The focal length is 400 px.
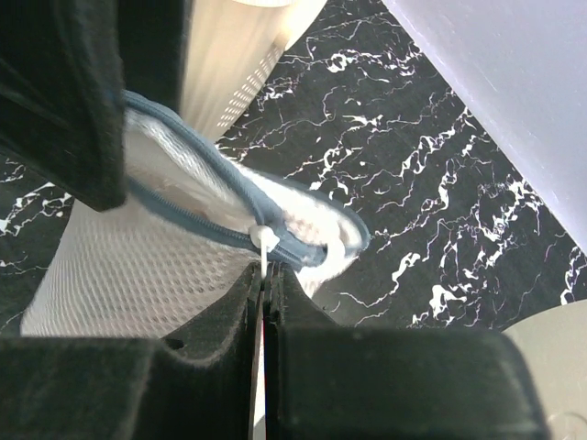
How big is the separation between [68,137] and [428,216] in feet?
1.434

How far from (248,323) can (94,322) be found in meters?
0.113

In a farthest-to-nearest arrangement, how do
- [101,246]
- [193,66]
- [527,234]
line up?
[527,234], [193,66], [101,246]

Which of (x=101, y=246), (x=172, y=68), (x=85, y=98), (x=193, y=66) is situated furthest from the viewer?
(x=193, y=66)

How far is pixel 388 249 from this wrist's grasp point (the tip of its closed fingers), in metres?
0.302

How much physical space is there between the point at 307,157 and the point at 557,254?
1.299ft

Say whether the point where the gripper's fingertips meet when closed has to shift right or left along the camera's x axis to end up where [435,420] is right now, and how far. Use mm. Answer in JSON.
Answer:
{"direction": "right", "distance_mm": 21}

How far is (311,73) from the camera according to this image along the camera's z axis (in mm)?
487

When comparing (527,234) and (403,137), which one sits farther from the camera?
(527,234)

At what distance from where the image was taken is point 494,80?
0.588 m

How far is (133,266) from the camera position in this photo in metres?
0.154

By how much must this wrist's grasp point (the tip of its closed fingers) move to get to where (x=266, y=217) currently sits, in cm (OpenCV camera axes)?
(0.2, -1.9, -2.0)

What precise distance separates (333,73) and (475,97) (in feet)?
0.826

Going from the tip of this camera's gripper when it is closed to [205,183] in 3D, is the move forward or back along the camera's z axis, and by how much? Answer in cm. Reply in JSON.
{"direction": "back", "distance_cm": 2.7}

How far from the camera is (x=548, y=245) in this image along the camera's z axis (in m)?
0.558

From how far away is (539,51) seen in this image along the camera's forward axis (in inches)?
21.09

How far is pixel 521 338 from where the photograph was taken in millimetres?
341

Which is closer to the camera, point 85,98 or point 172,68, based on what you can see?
point 85,98

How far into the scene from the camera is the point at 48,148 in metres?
0.103

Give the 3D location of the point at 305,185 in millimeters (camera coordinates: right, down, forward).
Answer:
(13, -36, 415)

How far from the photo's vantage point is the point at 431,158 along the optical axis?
52.2cm

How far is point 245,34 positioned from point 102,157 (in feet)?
0.503

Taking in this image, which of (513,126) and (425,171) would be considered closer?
(425,171)

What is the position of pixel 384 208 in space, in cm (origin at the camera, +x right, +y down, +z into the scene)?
(10.3, -1.3, 45.2)

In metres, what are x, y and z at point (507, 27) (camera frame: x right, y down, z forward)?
(0.293, -0.265, 0.547)

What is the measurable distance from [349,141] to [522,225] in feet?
0.921

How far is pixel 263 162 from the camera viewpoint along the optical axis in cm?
40.4
